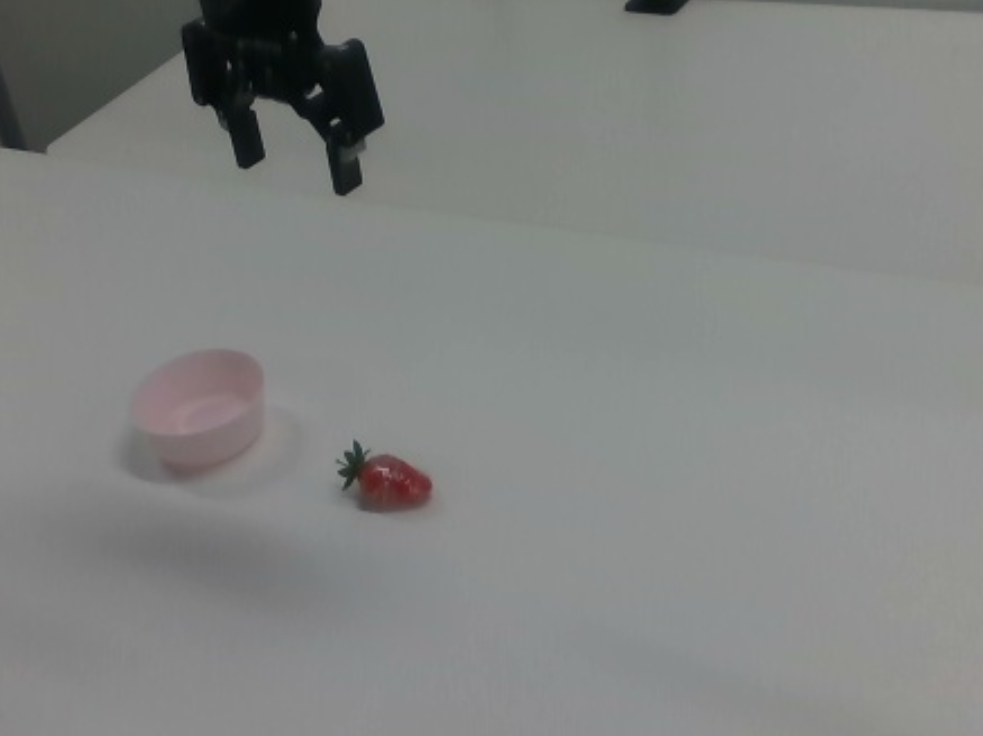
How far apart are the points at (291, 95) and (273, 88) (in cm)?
2.3
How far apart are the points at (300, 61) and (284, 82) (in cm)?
1.8
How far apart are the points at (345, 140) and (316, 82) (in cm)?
4.4
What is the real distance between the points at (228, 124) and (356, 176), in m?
0.106
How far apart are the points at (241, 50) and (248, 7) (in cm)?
5.9
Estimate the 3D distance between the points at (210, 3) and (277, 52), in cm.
5.2
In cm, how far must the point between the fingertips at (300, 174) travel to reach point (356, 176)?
5.6
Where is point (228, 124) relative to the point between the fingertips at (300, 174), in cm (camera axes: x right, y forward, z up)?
-4.9, 0.3, 3.4
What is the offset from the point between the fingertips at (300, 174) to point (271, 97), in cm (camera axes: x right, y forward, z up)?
-1.4, -4.1, 4.6
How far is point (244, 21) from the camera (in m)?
0.830
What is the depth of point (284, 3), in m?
0.830
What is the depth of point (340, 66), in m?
0.833
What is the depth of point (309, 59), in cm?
84.9
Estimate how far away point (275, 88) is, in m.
0.868
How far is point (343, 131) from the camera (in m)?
0.857
